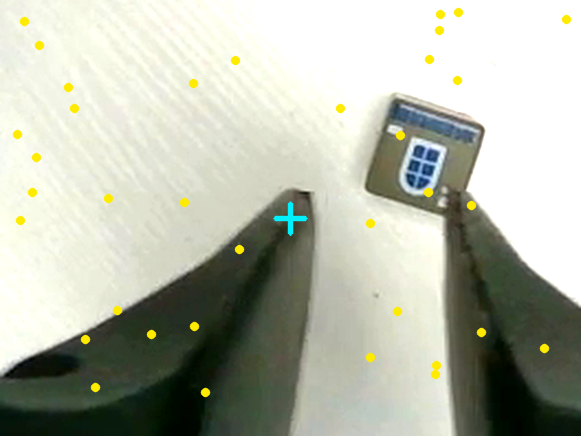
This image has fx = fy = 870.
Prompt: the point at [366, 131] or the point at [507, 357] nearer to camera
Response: the point at [507, 357]

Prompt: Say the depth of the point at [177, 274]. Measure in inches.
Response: 11.8 inches

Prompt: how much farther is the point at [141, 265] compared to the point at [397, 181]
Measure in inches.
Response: 1.8 inches

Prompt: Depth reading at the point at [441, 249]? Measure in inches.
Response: 11.3 inches

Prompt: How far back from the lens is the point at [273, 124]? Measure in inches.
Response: 11.2 inches

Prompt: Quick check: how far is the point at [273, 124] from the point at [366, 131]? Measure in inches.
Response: 1.2 inches

